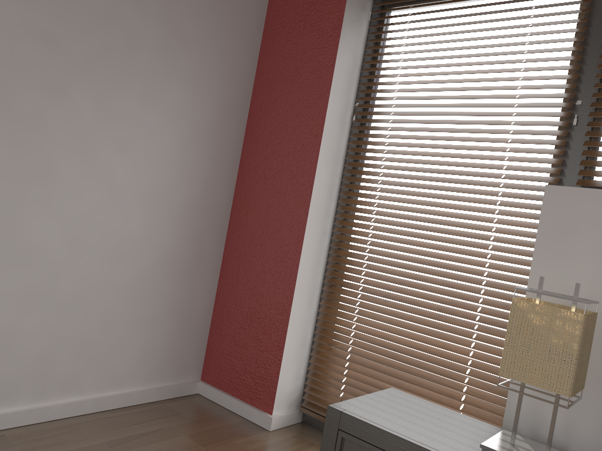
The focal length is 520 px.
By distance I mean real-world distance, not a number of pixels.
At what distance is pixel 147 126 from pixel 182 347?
3.52 feet

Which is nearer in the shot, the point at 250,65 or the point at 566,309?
the point at 566,309

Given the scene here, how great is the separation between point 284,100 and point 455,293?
3.97 feet

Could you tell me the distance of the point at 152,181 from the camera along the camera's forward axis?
2.29 meters

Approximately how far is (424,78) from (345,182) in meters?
0.59

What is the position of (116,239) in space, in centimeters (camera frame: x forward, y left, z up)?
(219, 78, -6)

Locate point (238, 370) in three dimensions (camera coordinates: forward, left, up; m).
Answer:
(2.52, 0.30, -0.70)

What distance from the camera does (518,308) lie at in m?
1.38

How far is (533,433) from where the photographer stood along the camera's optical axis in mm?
1601

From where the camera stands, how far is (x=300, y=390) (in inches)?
98.7

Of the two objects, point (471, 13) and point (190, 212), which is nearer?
point (471, 13)

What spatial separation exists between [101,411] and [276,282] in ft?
3.05

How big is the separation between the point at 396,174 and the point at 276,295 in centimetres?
78

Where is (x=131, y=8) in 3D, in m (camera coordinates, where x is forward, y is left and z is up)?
(2.10, 0.68, 0.87)

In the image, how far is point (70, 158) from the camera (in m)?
1.99

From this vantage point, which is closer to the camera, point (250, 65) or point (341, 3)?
point (341, 3)

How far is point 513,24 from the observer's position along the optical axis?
2.12m

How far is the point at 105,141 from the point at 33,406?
107 centimetres

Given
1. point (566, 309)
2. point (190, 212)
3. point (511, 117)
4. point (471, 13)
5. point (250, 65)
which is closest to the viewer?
point (566, 309)

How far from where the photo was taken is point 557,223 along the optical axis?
5.34ft

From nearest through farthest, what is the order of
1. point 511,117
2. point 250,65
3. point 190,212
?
point 511,117, point 190,212, point 250,65

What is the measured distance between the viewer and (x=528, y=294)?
165 cm

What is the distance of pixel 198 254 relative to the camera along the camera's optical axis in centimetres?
255
